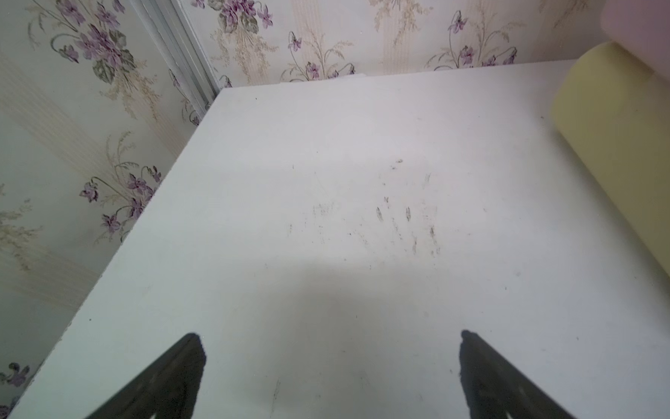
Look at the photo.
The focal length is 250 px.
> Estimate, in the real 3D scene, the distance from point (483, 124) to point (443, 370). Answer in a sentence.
Going straight from point (483, 124) to point (443, 370) covers 241 mm.
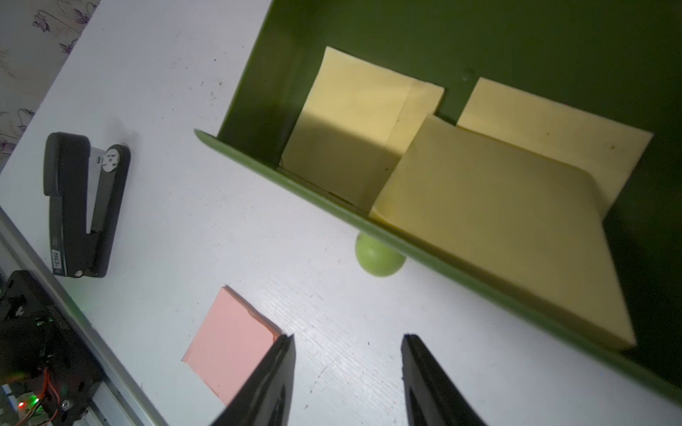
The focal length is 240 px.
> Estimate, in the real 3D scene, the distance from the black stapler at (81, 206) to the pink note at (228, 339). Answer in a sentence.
Going straight from the black stapler at (81, 206) to the pink note at (228, 339) covers 219 mm.
